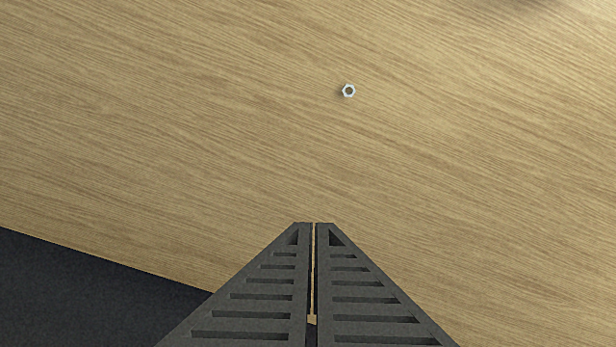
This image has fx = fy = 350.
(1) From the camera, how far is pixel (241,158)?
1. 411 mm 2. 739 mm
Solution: 1
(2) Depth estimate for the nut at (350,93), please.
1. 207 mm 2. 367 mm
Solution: 2
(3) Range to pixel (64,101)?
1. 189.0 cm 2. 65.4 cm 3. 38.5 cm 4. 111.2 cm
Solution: 3
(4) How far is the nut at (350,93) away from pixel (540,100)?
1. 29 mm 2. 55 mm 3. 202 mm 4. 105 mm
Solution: 3
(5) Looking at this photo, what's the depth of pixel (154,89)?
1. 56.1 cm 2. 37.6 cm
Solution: 2
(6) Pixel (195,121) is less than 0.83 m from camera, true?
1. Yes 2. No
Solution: 1
